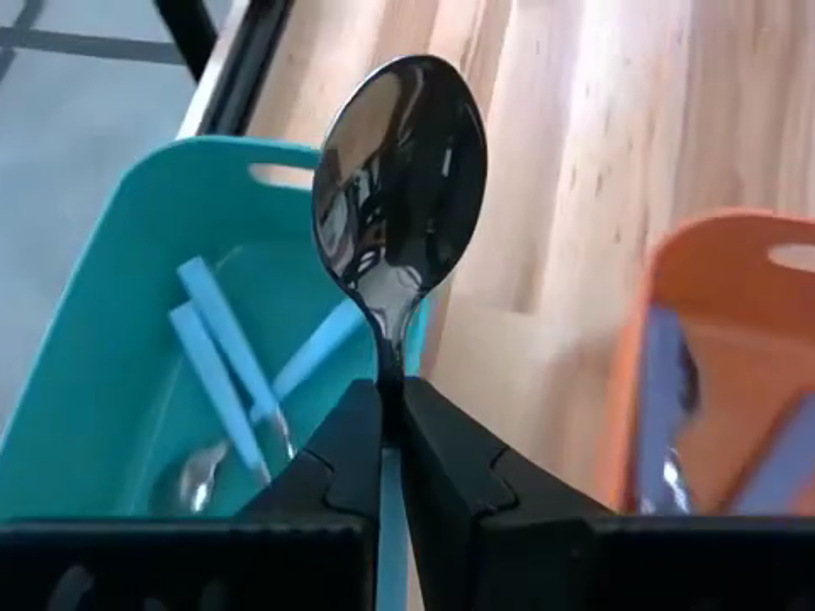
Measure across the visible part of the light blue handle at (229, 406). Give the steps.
True size ≈ 9.1 cm
Opposite edges: (177, 307), (264, 471)
Size in the image = sqrt((264 - 177)^2 + (471 - 307)^2) = 186 px
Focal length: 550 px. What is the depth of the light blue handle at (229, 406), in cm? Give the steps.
Distance = focal length * true size / size in the image = 550 * 9.1 / 186 = 26.9 cm
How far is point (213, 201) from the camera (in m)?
0.274
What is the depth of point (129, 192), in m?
0.239
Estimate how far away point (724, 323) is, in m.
0.247
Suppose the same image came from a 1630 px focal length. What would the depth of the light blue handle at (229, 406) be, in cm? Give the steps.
Distance = focal length * true size / size in the image = 1630 * 9.1 / 186 = 79.7 cm
